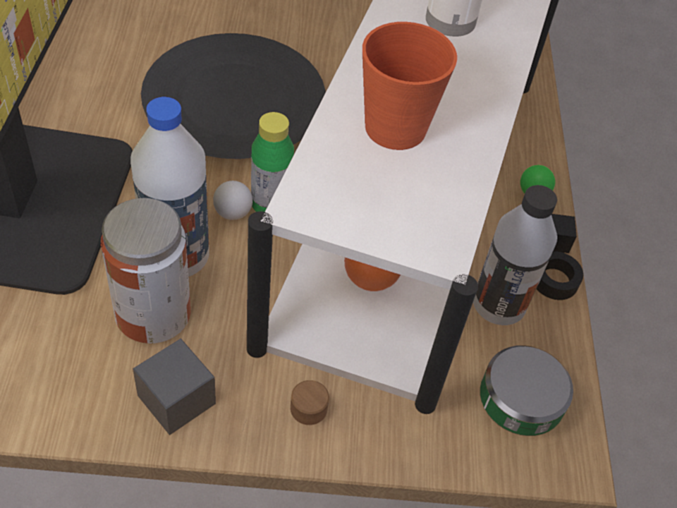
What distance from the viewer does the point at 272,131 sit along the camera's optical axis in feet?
3.029

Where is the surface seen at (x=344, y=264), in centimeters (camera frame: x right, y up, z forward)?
(0.6, -1.1, 93.6)

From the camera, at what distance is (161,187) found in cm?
84.0

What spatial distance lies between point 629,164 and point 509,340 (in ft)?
4.319

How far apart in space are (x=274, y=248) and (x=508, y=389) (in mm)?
294

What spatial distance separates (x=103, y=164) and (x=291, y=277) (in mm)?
261

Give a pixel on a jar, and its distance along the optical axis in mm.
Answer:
(147, 269), 805 mm

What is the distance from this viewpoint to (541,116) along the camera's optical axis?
1.155 m

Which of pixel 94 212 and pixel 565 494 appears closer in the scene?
pixel 565 494

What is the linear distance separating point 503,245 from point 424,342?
0.425 ft

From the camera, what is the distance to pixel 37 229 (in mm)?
964

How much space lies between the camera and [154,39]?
118.2 centimetres

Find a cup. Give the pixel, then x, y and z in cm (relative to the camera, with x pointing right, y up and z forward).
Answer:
(398, 101), at (5.0, 12.7, 75.9)

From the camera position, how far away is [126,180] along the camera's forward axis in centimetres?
103.0

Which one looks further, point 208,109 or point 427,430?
point 208,109

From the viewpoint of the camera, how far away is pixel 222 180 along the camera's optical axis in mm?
1042

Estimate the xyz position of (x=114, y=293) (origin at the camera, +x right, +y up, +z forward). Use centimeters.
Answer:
(-20.8, -3.6, 84.8)

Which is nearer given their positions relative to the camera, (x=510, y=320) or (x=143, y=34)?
(x=510, y=320)

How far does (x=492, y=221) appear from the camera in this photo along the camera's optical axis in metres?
1.039
